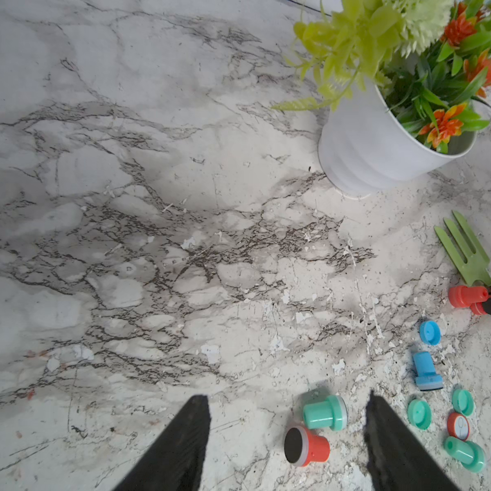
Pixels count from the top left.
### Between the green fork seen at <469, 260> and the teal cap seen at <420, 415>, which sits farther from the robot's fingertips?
green fork

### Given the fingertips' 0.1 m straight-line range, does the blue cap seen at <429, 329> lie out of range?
Yes

